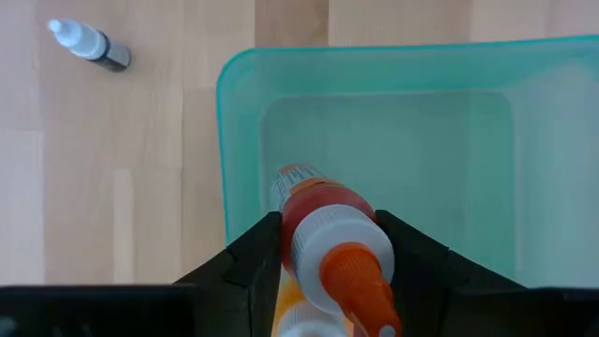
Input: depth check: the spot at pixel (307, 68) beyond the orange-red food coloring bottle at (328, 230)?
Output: Yes
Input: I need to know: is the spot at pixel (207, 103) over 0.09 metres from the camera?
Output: Yes
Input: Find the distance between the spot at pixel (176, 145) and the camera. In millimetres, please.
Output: 210 millimetres
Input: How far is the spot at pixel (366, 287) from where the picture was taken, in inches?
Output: 2.6 inches
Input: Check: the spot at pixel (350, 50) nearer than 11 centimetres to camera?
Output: No
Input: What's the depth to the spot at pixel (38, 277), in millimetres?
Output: 215 millimetres
